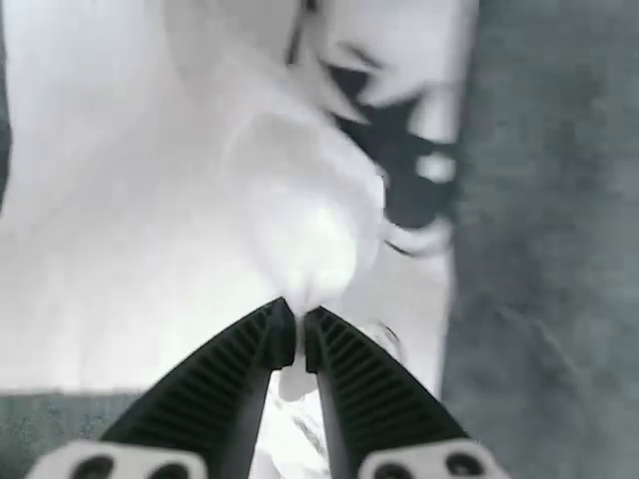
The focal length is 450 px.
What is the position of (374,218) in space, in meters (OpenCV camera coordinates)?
(0.016, -0.007, 0.154)

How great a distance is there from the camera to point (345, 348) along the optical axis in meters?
0.111

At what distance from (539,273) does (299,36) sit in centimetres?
12.3

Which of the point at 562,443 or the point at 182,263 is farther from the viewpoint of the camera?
the point at 562,443

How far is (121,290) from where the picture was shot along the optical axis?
0.523ft

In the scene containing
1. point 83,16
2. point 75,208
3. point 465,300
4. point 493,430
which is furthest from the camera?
point 493,430

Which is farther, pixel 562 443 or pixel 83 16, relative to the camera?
pixel 562 443

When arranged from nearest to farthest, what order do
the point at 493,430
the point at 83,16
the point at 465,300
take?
the point at 83,16 < the point at 465,300 < the point at 493,430

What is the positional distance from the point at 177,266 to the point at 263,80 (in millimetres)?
69

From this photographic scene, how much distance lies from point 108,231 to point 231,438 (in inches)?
4.07

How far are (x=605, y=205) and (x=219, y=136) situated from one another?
0.138 m

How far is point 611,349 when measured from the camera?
0.619 feet

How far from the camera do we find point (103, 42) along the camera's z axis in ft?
0.448

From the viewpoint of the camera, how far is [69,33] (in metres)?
0.135

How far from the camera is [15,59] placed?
0.449 ft

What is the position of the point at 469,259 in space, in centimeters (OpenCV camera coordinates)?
(5.3, 0.8, 17.0)

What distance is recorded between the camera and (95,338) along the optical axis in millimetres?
168

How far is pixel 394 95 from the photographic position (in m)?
0.146

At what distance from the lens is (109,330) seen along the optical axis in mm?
165

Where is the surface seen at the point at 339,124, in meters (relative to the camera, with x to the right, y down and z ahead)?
(0.003, -0.038, 0.149)

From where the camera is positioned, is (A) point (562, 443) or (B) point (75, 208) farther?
(A) point (562, 443)

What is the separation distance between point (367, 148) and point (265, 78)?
4.0 centimetres

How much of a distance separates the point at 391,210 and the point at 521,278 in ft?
0.195
